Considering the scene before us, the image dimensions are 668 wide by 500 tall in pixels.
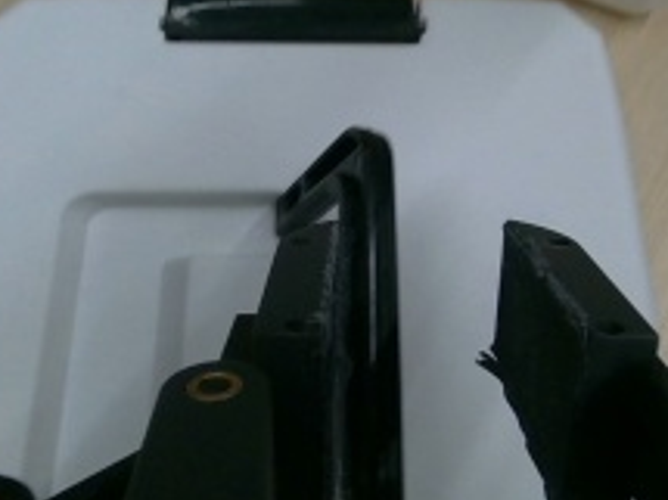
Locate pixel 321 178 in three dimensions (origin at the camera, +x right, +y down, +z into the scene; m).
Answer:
(-0.002, -0.014, 0.136)

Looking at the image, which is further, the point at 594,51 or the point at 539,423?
the point at 594,51

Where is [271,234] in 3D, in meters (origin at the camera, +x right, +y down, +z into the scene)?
(-0.015, -0.004, 0.167)

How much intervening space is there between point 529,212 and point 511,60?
43 mm

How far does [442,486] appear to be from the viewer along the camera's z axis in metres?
0.15

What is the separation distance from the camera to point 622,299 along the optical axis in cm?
8.0

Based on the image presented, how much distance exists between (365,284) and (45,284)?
0.314ft

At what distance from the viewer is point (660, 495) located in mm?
69

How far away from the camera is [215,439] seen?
6.4 cm

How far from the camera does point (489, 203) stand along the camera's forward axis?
16.5cm

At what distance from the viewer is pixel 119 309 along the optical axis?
164mm

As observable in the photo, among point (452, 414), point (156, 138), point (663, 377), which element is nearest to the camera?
point (663, 377)

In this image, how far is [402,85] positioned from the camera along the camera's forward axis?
0.17m

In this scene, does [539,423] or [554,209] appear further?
[554,209]

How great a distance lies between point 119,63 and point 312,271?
0.385 feet

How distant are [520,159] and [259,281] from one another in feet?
0.23

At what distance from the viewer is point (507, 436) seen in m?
0.15

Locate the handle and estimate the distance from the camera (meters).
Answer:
[349, 190], 0.110 meters
